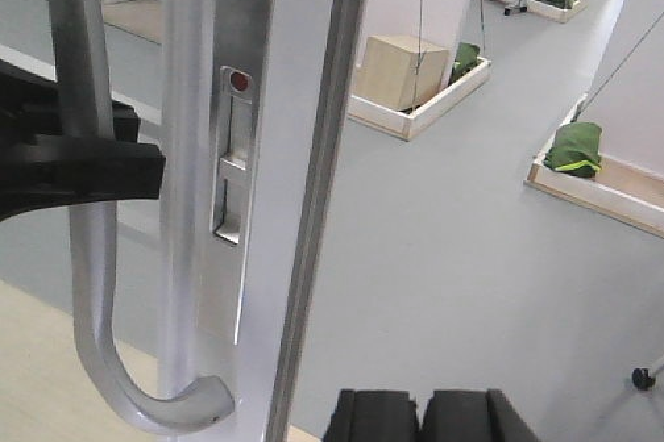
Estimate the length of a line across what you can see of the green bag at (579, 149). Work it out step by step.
True size ≈ 19.0 cm
Edges: (550, 149), (597, 149)
Size in pixels = 597 - 550 = 47 px
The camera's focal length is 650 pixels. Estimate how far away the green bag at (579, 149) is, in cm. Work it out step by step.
Depth = focal length · true size / size in pixels = 650 · 19.0 / 47 = 262.8 cm
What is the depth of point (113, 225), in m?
0.296
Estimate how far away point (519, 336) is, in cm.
177.0
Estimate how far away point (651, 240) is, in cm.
241.8
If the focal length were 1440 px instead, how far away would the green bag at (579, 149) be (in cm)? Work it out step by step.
Depth = focal length · true size / size in pixels = 1440 · 19.0 / 47 = 582.1 cm
